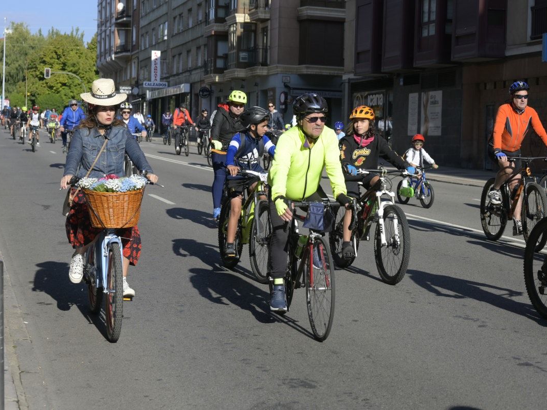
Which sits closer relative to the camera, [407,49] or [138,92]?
[407,49]

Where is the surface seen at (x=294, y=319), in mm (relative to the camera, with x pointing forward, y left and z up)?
(6679, -159, -875)

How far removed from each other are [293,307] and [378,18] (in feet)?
104

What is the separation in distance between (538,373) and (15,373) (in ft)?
10.1

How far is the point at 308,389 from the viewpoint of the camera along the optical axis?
491 cm

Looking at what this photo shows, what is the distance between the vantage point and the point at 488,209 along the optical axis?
11.3m

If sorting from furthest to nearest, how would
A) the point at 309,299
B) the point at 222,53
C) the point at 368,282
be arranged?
the point at 222,53, the point at 368,282, the point at 309,299

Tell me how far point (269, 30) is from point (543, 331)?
4566 centimetres

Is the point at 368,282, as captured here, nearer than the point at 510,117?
Yes

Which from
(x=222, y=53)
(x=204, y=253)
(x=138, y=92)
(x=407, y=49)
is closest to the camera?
(x=204, y=253)

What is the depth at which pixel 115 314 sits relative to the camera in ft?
18.8

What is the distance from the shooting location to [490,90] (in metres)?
30.5

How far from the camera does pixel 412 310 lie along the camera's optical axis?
704cm

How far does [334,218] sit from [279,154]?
0.59 meters

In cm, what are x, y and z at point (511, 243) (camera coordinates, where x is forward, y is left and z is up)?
(1093, -297, -48)

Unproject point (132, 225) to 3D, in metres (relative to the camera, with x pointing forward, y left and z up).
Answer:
(5.91, 0.95, -0.14)

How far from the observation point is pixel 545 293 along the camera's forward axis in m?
6.67

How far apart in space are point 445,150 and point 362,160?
79.5 feet

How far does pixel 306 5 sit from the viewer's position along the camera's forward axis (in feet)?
161

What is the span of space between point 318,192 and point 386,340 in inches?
49.4

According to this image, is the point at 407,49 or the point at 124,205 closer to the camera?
the point at 124,205

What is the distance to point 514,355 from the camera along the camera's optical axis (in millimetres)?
5651

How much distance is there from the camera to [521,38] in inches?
1130
